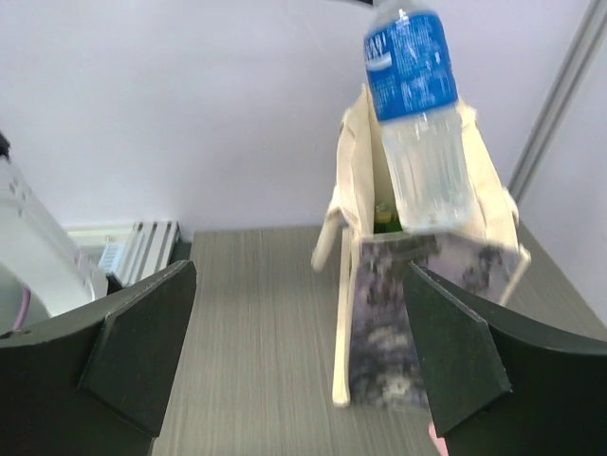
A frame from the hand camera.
### For the blue-capped bottle at <408, 61> to come early in a sideways sweep across the picture, which side should the sweep start on, left or right? Answer in JSON.
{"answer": "right"}

### Measuring sideways from the blue-capped bottle at <408, 61>, which edge of the frame, left or right, could a ruler reach only in the longest distance? Answer in JSON.
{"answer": "left"}

